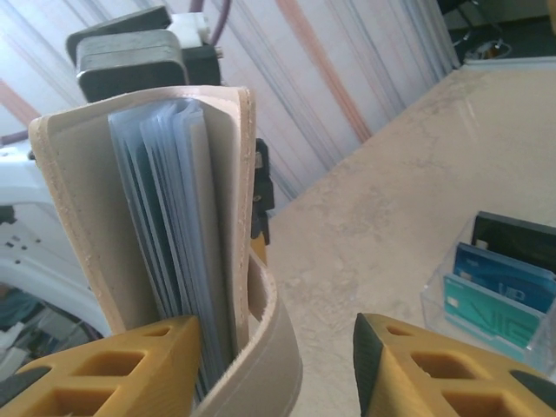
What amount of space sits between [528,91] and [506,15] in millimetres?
2453

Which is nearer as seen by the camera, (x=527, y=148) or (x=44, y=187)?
(x=44, y=187)

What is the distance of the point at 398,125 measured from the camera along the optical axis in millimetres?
726

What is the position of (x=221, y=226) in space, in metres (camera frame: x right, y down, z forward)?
(-0.013, 0.005, 0.084)

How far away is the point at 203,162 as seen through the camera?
79 mm

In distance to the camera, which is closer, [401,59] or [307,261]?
[307,261]

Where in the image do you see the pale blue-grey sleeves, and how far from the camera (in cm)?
[169, 226], 8.1 cm

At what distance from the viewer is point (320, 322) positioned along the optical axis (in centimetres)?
46.3

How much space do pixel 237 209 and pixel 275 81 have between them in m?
0.698

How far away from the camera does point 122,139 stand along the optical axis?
0.075 meters

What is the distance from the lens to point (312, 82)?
2.441 ft

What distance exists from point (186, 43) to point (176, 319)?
12.0 cm

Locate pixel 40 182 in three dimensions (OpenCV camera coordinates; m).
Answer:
(-0.195, -0.020, 0.281)

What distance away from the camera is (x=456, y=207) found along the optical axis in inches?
18.36

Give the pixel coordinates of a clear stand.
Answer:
[434,304]

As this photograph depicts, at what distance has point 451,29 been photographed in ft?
9.168

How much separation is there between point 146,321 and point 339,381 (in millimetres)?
351

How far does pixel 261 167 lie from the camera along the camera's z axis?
206mm

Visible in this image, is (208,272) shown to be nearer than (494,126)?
Yes
